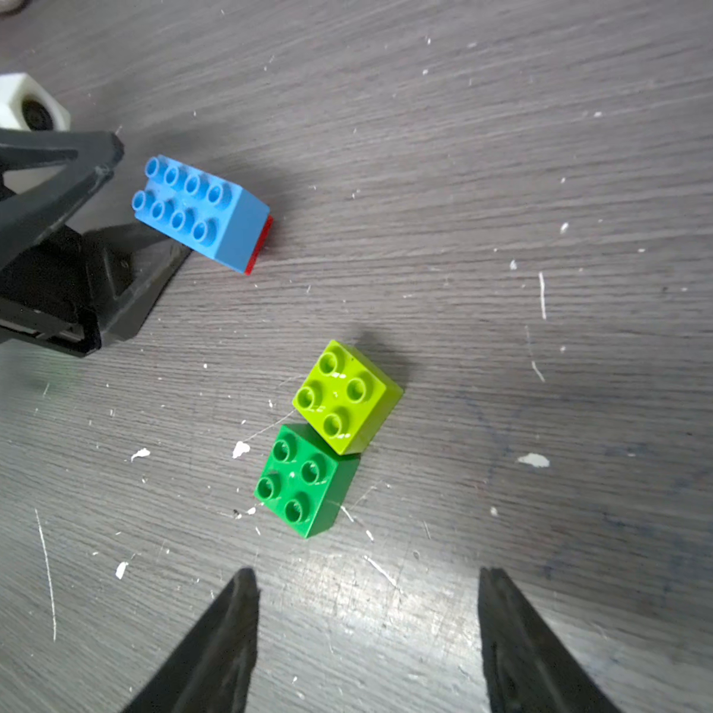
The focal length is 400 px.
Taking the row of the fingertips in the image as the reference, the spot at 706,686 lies below it.
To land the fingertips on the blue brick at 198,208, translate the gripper 3 inches to the left, 3 inches up and 5 inches forward.
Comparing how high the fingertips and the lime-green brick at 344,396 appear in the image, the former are lower.
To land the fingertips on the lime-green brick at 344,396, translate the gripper 1 inch to the left, 0 inches up and 3 inches forward.
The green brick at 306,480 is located 3 inches from the end effector's fingertips.
